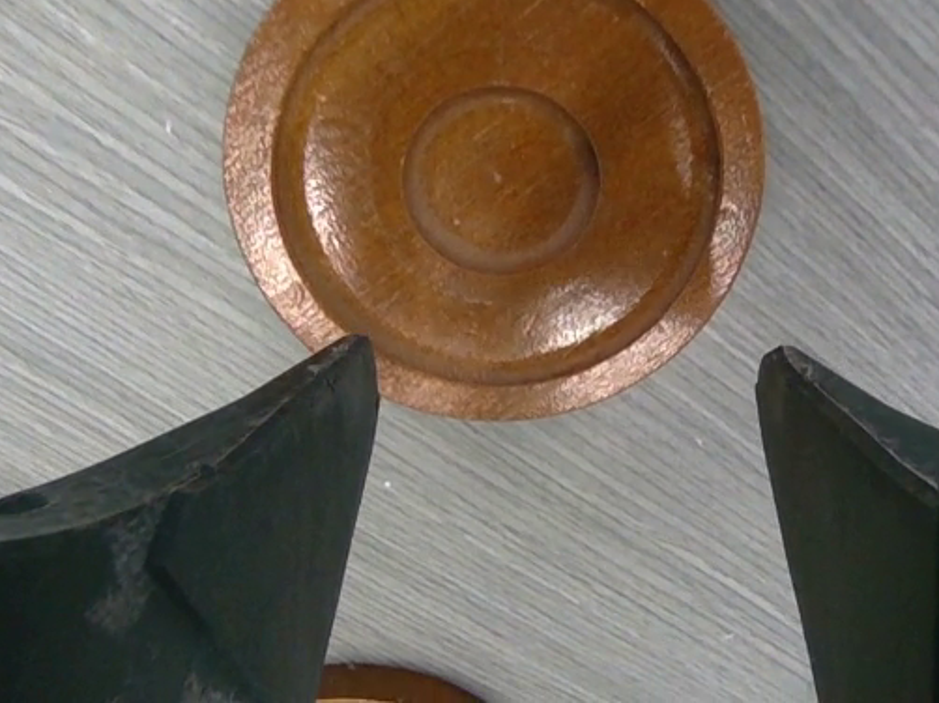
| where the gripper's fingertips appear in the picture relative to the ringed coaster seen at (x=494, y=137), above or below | below |
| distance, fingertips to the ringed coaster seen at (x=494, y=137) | 5.0 cm |
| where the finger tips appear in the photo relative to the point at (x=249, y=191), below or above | below |
